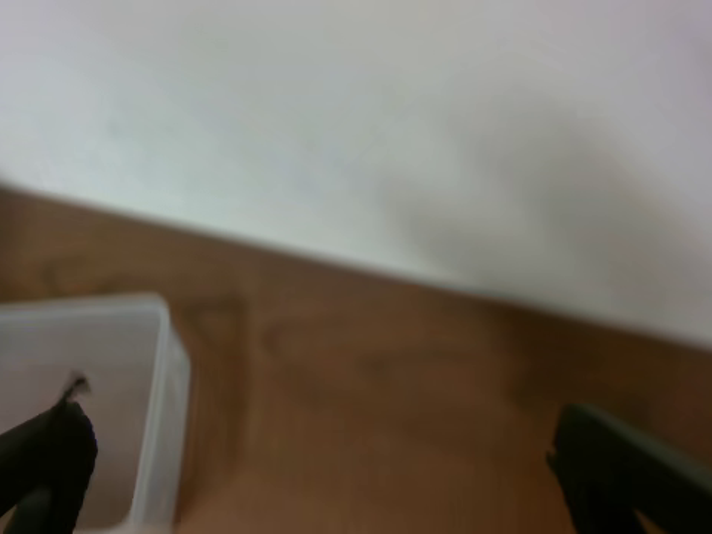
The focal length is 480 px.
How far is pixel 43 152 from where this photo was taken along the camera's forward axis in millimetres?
517

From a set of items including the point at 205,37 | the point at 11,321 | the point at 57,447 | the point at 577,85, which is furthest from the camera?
the point at 11,321

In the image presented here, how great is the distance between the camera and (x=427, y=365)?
0.466 meters

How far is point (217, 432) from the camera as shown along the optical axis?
0.436 meters

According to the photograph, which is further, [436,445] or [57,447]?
[436,445]

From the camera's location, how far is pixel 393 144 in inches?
14.33

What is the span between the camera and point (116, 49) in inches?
14.04

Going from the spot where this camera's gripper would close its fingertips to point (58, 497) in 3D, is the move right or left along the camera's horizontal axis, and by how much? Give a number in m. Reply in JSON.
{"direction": "left", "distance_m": 0.045}

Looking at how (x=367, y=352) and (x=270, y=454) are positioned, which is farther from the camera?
(x=367, y=352)

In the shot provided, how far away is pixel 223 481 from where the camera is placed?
41.2 cm

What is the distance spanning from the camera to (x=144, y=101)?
397 millimetres

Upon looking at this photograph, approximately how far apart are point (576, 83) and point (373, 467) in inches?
12.87

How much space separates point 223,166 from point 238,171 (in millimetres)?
16

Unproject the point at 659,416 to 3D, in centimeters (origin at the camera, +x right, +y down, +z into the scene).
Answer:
(26.0, 12.8, 43.3)

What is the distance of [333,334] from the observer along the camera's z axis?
48.8cm

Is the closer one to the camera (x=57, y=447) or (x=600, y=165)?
(x=57, y=447)

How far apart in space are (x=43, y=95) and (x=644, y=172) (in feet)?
1.648

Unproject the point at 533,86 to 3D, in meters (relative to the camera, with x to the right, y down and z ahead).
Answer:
(0.105, -0.108, 0.294)

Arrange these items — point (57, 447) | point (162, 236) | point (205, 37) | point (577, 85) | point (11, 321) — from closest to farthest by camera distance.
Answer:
point (57, 447)
point (577, 85)
point (205, 37)
point (11, 321)
point (162, 236)

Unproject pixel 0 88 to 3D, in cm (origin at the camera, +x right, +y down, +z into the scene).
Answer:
(-34.6, -17.4, 43.8)

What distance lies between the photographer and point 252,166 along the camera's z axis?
43.3 centimetres

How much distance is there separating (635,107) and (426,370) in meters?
0.275

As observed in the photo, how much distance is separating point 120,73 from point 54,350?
0.894 ft

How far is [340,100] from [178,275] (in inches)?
11.90

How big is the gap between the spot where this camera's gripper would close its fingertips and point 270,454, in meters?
0.361

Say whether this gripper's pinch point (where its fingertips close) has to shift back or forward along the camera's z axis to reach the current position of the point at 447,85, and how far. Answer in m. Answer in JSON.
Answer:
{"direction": "forward", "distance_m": 0.214}

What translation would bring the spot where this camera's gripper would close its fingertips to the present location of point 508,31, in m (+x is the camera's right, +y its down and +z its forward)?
(0.091, -0.164, 0.176)
